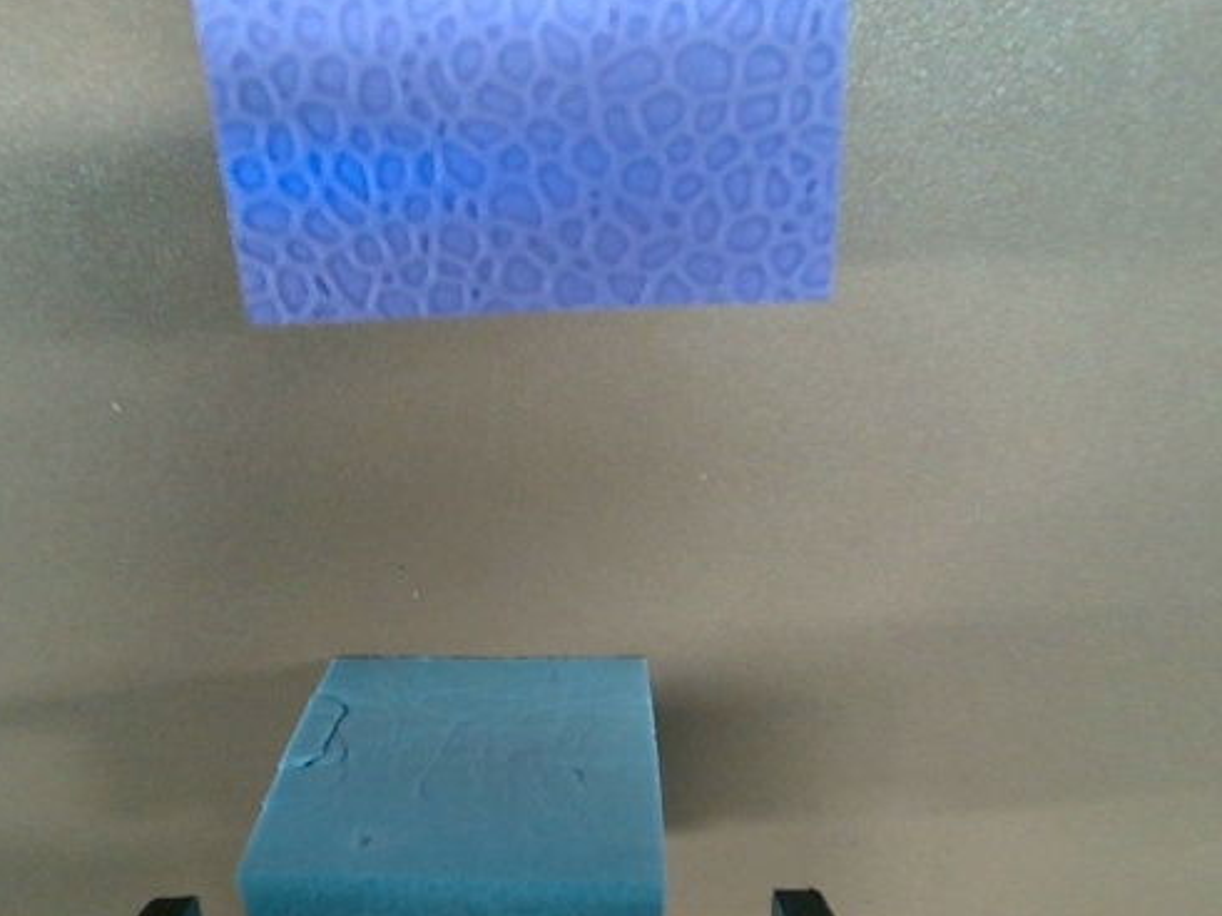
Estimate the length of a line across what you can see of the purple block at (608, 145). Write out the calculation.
True span ≈ 5.9 cm
Endpoints: (217, 145), (839, 145)
Span in pixels = 839 - 217 = 622 px
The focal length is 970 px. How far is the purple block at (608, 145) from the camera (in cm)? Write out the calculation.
Depth = focal length * true span / span in pixels = 970 * 5.9 / 622 = 9.2 cm
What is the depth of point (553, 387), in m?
0.164
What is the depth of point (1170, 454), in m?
0.165
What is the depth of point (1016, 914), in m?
0.207
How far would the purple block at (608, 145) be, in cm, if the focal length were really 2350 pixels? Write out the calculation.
Depth = focal length * true span / span in pixels = 2350 * 5.9 / 622 = 22.3 cm
